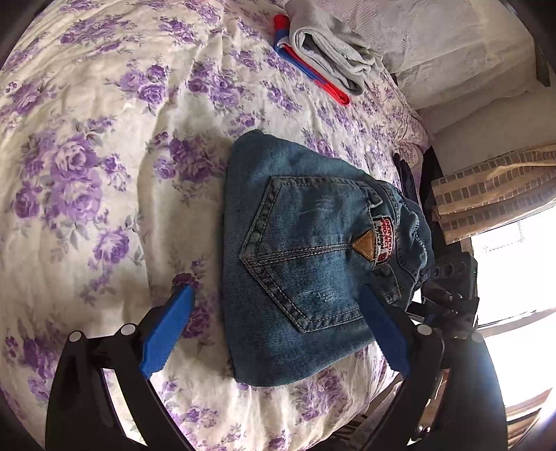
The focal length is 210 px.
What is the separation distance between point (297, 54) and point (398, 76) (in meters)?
0.577

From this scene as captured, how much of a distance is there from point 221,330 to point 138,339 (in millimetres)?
69

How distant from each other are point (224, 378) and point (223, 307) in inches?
2.03

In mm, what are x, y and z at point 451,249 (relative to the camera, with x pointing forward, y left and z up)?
(727, -796, -98)

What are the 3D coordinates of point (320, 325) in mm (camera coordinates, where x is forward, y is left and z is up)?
(122, -28, -61)

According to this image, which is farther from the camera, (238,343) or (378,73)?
(378,73)

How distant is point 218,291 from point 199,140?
11.0 centimetres

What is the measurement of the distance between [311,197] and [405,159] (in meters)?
0.839

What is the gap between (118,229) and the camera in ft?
0.298

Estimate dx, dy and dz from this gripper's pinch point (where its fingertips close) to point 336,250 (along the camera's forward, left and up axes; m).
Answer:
(0.010, -0.041, 0.019)

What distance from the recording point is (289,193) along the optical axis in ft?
0.452

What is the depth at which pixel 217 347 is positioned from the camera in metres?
0.119

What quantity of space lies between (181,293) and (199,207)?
2.38 inches

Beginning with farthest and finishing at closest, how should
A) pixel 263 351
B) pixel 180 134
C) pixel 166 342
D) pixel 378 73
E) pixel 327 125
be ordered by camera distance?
pixel 378 73 > pixel 327 125 > pixel 180 134 > pixel 263 351 > pixel 166 342

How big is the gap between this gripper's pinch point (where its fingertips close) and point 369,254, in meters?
0.077

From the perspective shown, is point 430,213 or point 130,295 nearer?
point 130,295

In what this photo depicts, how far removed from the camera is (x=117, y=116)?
0.092 metres

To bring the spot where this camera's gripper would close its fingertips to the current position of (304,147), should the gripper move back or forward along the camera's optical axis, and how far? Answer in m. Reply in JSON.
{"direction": "forward", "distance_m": 0.029}

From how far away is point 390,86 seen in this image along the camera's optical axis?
22.00 inches

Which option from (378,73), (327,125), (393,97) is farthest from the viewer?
(393,97)

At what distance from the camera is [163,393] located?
81 millimetres

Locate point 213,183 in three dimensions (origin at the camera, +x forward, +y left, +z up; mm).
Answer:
(147, 45, 32)

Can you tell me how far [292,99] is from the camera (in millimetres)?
251

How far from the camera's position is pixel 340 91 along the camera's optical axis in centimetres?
36.8

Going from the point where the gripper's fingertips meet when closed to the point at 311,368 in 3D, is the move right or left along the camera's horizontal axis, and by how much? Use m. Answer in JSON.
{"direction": "right", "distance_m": 0.022}

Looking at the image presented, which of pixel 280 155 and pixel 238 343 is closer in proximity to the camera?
pixel 238 343

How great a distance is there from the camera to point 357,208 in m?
0.157
